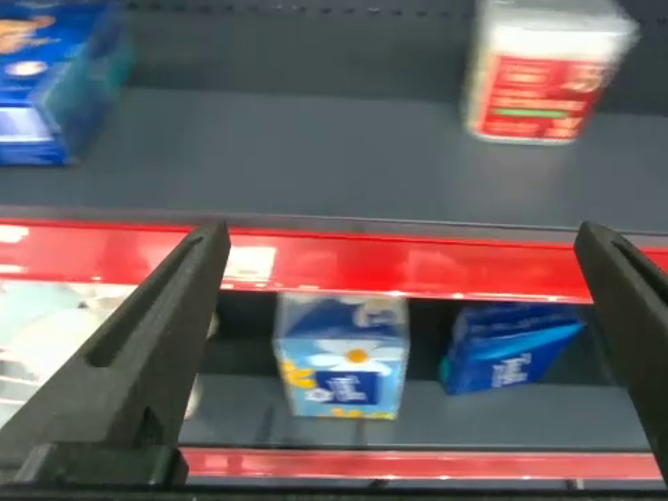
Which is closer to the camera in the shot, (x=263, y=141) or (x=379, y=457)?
(x=263, y=141)

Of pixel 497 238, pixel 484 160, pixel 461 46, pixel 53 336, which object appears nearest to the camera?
pixel 497 238

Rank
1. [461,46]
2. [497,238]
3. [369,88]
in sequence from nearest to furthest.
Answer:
[497,238]
[369,88]
[461,46]

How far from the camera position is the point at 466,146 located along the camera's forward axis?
1.059ft

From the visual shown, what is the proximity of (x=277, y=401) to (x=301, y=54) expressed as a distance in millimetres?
440

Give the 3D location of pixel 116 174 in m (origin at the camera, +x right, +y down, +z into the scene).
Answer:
(-0.139, -0.049, 0.303)

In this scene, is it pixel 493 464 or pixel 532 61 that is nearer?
pixel 532 61

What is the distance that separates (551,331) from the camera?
51.9cm

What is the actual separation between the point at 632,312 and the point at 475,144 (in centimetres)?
25.0

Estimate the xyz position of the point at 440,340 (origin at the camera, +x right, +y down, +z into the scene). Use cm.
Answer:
(15.9, 13.3, 67.1)

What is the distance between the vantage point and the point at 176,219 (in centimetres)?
28.0

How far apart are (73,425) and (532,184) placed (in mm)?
293

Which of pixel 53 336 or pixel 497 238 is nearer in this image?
pixel 497 238

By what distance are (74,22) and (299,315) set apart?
12.15 inches

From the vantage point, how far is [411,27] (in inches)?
17.98

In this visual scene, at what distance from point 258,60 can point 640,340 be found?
389 mm

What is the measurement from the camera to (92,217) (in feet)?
0.934

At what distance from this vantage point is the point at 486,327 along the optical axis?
0.519m

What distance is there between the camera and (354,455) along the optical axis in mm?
584

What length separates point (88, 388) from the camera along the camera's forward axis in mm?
75

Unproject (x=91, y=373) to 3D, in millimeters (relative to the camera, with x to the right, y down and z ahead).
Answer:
(-40, 20, 78)

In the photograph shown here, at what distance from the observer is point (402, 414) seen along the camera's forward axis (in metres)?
0.610

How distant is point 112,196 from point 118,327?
22.7cm
